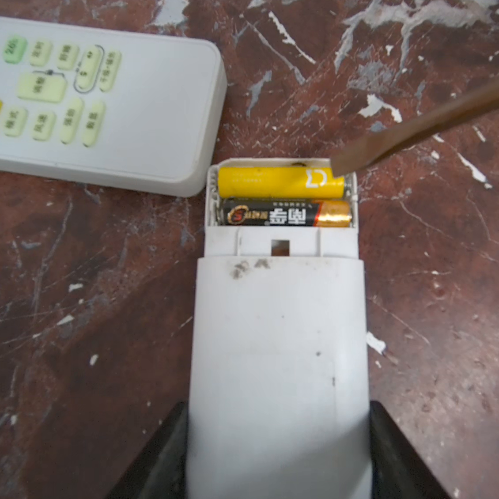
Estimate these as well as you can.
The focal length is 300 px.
Q1. Let me know the depth of the yellow battery at (292, 181).
A: 0.053 m B: 0.098 m
A1. B

Q2. How much do the fingers need to go left or right to get in line with the black-and-gold battery at (248, 212)? [m]
A2. left 0.009 m

Q3. The gripper needs to line up with the yellow battery at (292, 181); what side-to-side move does that take? [m]
A3. right 0.005 m

Q4. How far is the black-and-gold battery at (248, 212) from me, looking through this camera?
A: 0.068 m B: 0.139 m C: 0.097 m
A4. C

